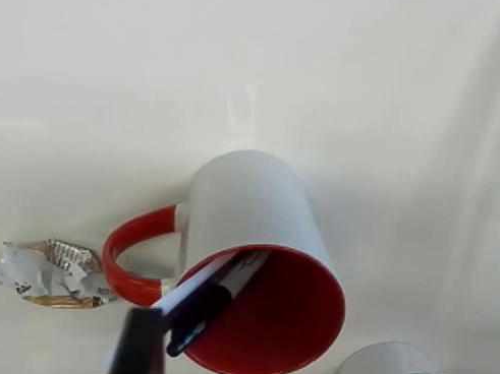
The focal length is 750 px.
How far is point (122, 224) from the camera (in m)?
0.475
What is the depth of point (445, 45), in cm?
41.0
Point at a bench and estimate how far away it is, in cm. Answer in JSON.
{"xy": [20, 42], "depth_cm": 40.6}
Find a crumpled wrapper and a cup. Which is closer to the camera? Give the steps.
Crumpled wrapper: pixel (51, 274), depth ≈ 46.3 cm
Cup: pixel (251, 210), depth ≈ 38.3 cm
Depths: 38.3 < 46.3
Closer: cup
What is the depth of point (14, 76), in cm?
41.7
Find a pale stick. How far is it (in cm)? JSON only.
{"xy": [186, 288], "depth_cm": 37.0}
